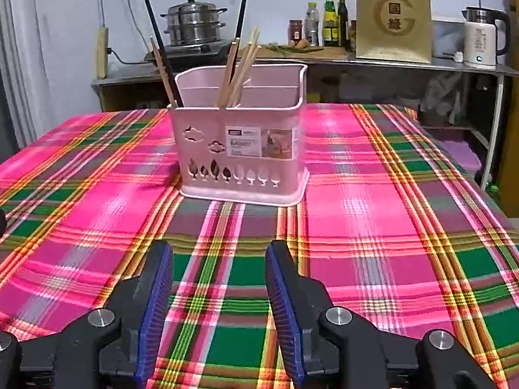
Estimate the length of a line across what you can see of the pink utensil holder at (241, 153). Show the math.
Actual size ≈ 14.2 cm
Edges: (174, 137), (303, 134)
Size in the image = √((303 − 174)² + (137 − 134)²) = 129 px
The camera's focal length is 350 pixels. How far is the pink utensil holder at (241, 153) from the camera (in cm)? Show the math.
Depth = focal length × actual size / size in the image = 350 × 14.2 / 129 = 38.5 cm
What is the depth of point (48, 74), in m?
1.225
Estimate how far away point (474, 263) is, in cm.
23.9
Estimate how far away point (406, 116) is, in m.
0.619
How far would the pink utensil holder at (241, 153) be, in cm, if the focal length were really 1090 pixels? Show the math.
Depth = focal length × actual size / size in the image = 1090 × 14.2 / 129 = 120.0 cm
